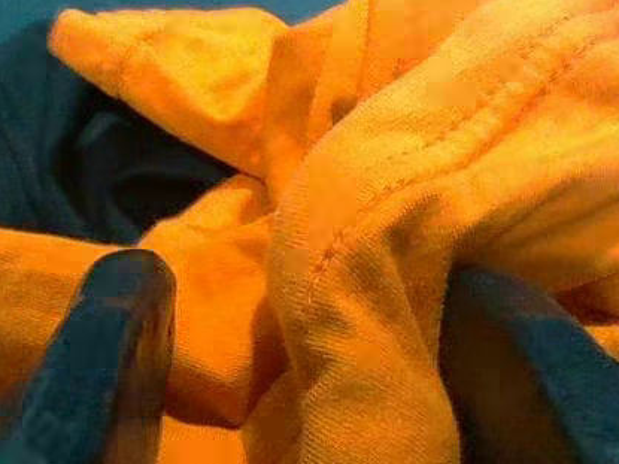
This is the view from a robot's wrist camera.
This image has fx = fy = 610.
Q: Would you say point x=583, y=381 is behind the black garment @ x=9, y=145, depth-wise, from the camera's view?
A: No.
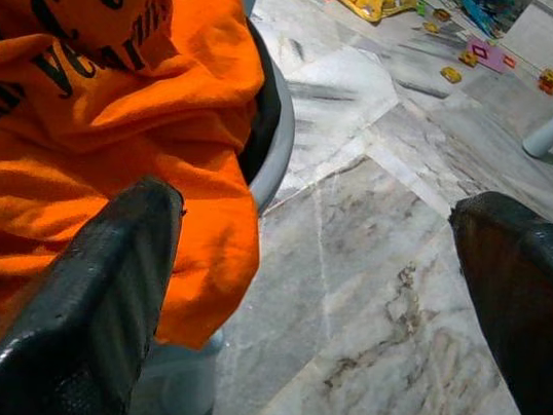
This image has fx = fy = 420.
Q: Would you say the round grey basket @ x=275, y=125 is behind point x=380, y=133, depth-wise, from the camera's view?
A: No.
